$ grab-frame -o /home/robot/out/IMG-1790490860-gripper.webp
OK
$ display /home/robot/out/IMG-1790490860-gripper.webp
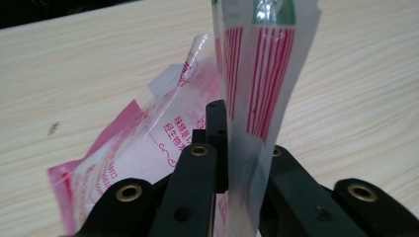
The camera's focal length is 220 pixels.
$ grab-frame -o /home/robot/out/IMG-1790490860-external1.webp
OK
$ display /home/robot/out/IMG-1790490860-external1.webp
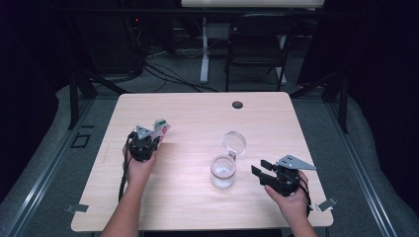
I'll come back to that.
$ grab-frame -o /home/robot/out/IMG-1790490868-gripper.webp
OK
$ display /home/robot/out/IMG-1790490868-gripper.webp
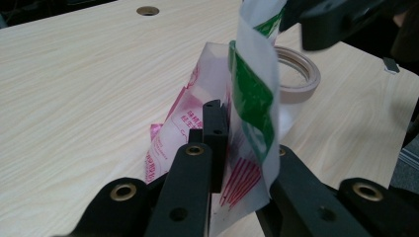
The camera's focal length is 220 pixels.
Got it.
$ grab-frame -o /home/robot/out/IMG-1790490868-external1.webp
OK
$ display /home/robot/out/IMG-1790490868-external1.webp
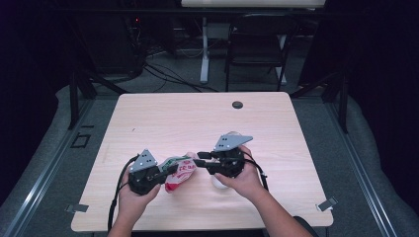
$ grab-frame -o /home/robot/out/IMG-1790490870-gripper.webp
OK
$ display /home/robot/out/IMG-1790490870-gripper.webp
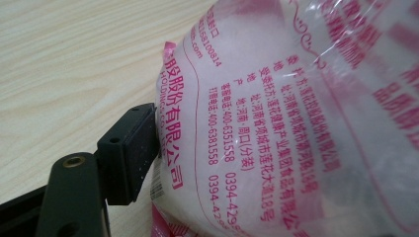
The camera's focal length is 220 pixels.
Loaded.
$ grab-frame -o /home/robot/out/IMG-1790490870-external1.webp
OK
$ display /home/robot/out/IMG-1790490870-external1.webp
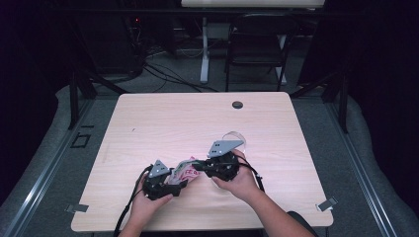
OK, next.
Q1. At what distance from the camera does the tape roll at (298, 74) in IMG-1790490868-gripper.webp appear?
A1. 0.240 m

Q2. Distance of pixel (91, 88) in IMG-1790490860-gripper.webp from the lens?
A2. 0.235 m

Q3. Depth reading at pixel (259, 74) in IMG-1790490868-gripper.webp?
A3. 0.063 m

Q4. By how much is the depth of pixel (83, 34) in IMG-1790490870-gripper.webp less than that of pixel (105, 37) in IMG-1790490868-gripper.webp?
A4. 0.209 m

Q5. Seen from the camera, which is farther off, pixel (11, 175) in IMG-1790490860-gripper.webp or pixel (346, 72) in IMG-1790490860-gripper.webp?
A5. pixel (346, 72) in IMG-1790490860-gripper.webp

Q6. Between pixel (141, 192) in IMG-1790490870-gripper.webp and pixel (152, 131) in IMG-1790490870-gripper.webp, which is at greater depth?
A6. pixel (141, 192) in IMG-1790490870-gripper.webp

